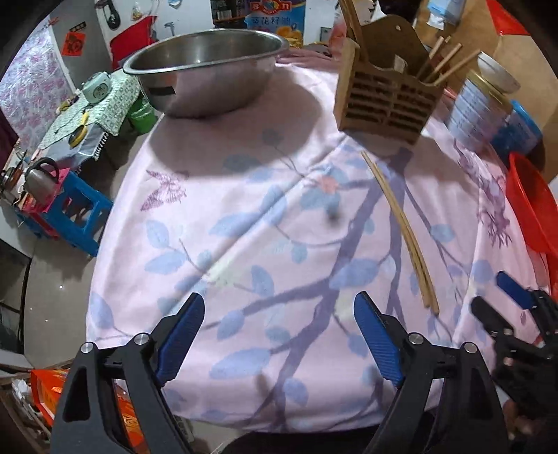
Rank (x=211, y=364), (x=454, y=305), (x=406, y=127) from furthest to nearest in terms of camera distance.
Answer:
1. (x=406, y=127)
2. (x=454, y=305)
3. (x=211, y=364)

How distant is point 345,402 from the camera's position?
139 millimetres

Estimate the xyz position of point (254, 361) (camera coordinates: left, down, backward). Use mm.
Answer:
(22, 105, -160)

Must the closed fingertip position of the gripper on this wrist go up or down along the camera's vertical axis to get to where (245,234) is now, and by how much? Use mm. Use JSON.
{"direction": "up", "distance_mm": 38}

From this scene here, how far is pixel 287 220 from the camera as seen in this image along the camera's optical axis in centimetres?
21.9

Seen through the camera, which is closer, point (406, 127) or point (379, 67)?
point (379, 67)

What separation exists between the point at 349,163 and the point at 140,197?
26.8 centimetres

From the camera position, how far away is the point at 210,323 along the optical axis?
0.175 m

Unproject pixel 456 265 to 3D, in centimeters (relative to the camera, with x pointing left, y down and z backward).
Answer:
(-22.1, 3.5, -20.1)

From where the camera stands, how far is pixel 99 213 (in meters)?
0.968

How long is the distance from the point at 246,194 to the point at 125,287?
168mm

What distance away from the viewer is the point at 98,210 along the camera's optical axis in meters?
0.948

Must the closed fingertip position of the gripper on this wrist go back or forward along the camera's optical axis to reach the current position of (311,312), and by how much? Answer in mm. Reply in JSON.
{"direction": "forward", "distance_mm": 52}

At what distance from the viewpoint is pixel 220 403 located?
0.139m

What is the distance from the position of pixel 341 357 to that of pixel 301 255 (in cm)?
10.3

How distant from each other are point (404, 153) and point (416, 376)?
12.66 inches

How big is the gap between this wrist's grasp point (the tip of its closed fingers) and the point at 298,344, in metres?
0.072

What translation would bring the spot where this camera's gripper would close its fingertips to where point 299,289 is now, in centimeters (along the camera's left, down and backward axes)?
(-1.8, 1.3, -6.0)

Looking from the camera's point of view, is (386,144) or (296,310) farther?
(386,144)

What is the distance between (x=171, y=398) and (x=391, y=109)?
431mm

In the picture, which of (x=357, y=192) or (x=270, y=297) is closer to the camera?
(x=270, y=297)

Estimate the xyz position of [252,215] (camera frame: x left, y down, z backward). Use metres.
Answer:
(0.028, -0.023, -0.221)

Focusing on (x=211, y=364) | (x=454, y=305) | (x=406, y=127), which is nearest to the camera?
(x=211, y=364)

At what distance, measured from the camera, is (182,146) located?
0.260 meters

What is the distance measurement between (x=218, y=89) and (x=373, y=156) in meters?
0.232

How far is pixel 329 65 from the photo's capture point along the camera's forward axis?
393 millimetres

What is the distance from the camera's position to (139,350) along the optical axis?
2.42 inches
